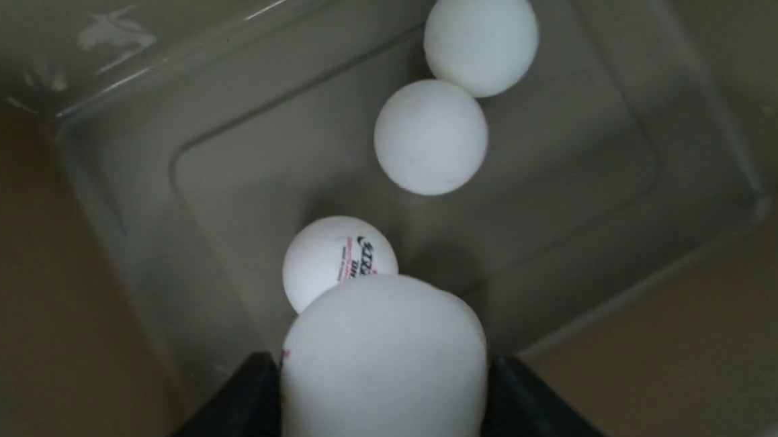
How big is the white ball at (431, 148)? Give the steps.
Physical size ≈ 3.9 cm
Opposite edges: (431, 80), (431, 195)
Size in pixels = 195 - 80 = 115 px
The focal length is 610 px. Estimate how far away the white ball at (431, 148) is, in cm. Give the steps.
Depth = focal length * physical size / size in pixels = 610 * 3.9 / 115 = 20.7 cm
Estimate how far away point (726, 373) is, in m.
0.177
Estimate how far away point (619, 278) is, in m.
0.242
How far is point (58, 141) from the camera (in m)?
0.224
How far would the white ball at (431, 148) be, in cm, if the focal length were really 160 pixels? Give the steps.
Depth = focal length * physical size / size in pixels = 160 * 3.9 / 115 = 5.4 cm
